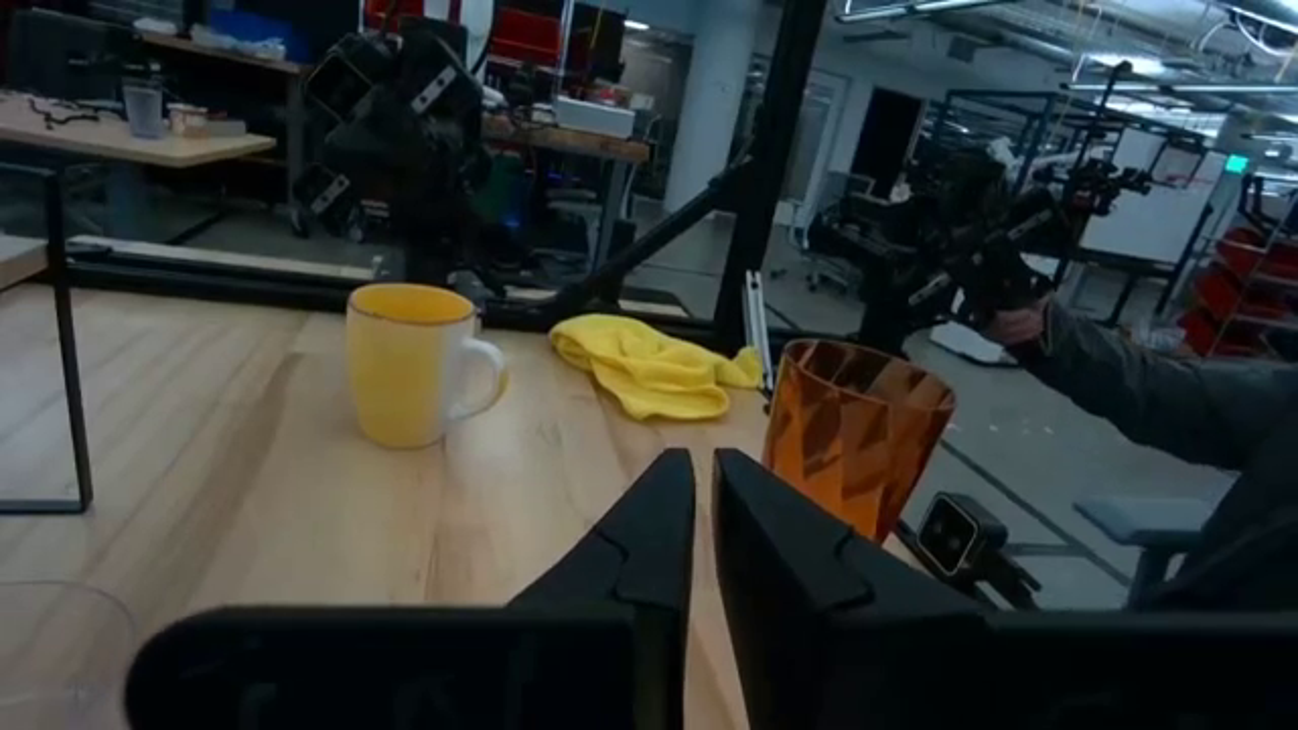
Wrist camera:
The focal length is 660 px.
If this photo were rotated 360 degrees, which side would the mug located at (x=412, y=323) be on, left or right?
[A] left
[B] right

A

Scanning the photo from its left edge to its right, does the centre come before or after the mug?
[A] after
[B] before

A

